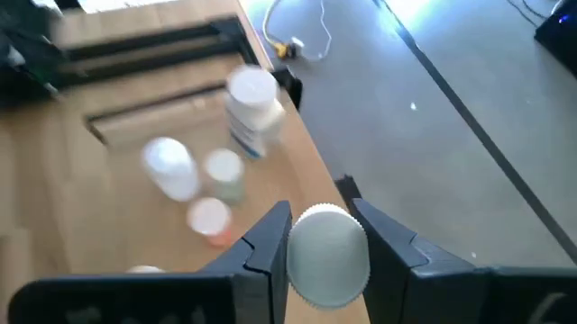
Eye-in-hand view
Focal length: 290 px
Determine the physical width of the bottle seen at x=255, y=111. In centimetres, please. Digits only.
5.0

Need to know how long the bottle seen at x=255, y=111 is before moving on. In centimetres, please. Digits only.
8.4

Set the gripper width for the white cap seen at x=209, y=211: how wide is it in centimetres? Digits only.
3.0

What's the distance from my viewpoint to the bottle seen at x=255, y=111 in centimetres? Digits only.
23.7

